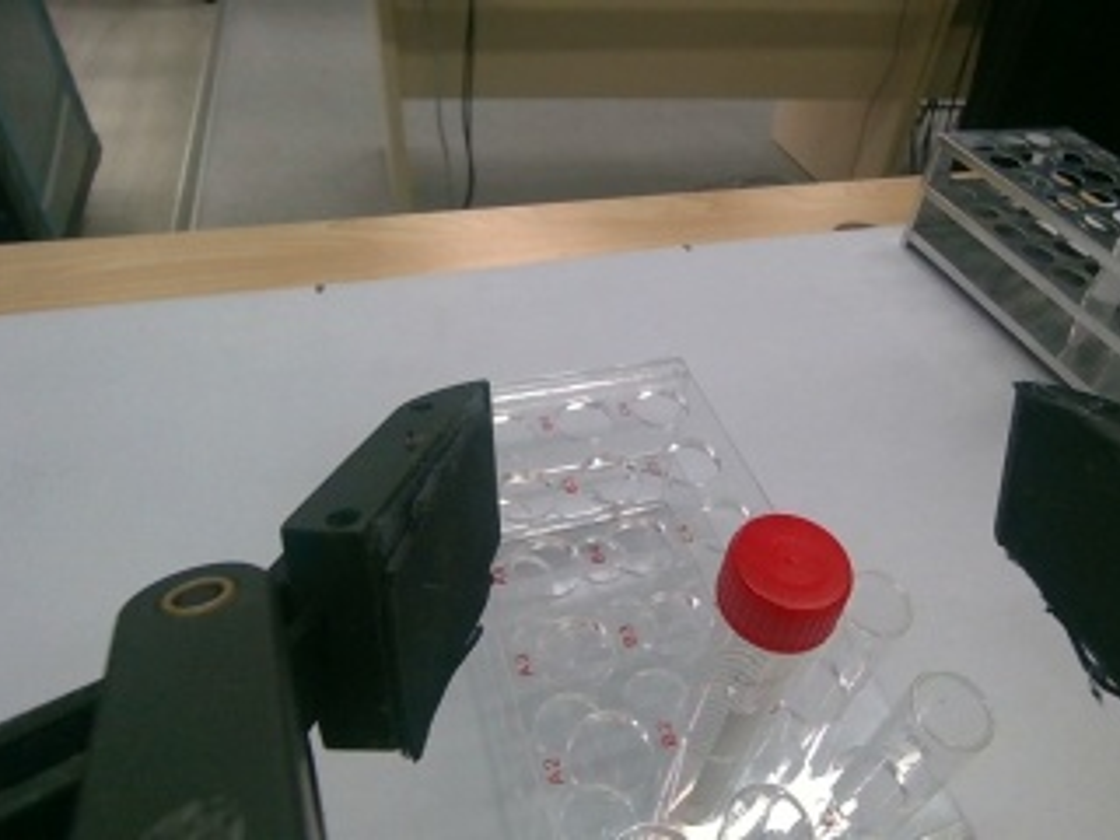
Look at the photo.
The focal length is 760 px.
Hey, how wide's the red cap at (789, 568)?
0.8 in
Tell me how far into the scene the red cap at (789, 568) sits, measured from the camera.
4.8 in
